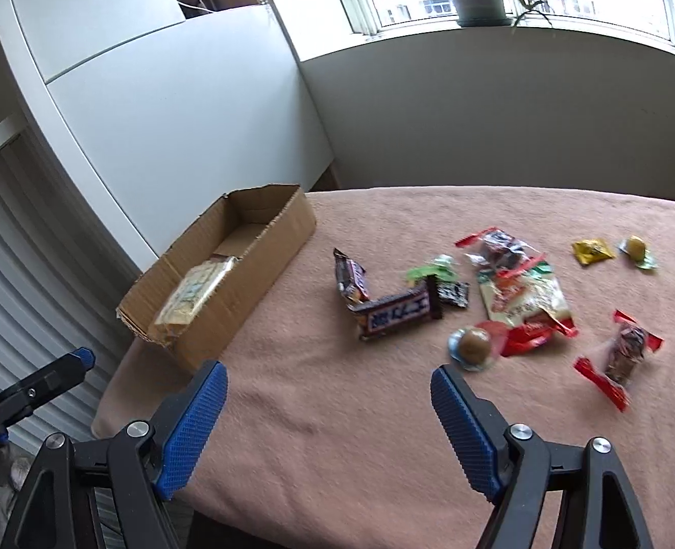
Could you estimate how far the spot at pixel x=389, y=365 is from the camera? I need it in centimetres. 24.3 centimetres.
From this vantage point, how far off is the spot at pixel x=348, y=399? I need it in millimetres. 231 millimetres.
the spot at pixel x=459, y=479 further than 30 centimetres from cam Nope.
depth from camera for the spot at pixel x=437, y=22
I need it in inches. 39.5 inches.
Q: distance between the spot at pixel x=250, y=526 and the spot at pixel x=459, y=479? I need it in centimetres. 15.7 centimetres.
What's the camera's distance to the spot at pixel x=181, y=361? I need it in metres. 0.270 metres.
